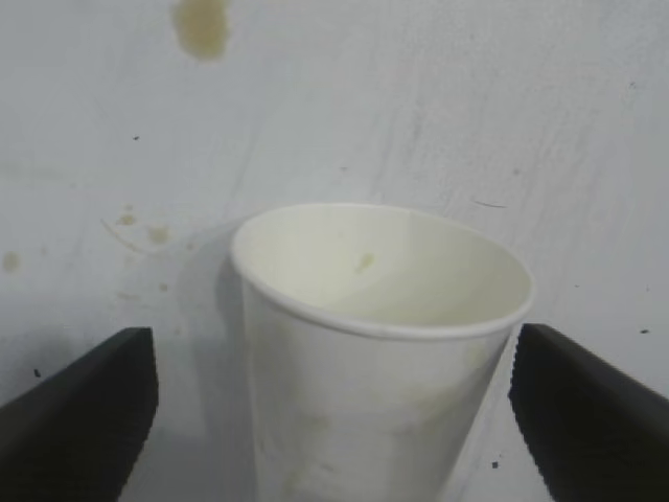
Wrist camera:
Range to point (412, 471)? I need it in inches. about 4.6 inches
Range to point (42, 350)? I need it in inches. about 6.5 inches
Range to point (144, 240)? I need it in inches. about 6.2 inches
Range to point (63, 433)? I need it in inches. about 3.3 inches
